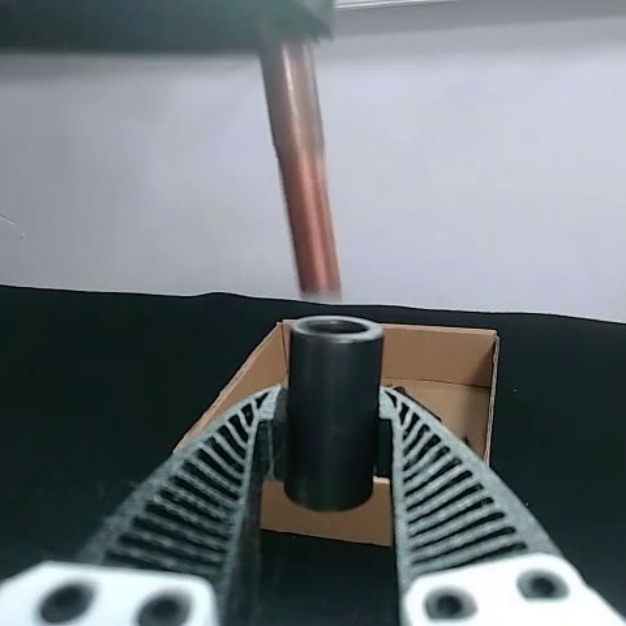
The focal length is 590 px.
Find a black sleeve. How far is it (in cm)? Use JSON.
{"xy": [331, 411], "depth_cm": 11.5}
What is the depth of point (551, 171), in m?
0.449
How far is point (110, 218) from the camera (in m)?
0.576
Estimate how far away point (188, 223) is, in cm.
55.3
